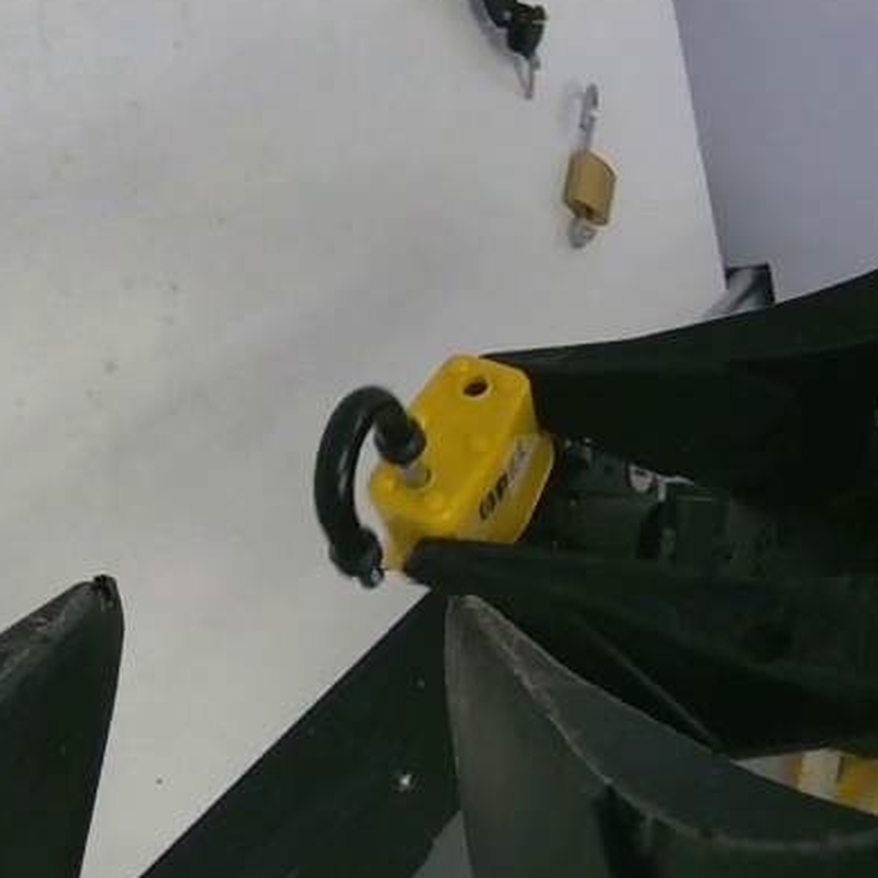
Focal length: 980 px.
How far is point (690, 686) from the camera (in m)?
0.20
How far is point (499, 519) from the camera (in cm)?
22.5
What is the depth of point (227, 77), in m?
0.40
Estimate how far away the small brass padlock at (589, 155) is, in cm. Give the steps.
Physical size ~ 9.0 cm
Endpoints: (589, 86), (589, 241)
Size in pixels = 241 - 86 = 155 px
Distance = focal length * physical size / size in pixels = 980 * 9.0 / 155 = 56.9 cm
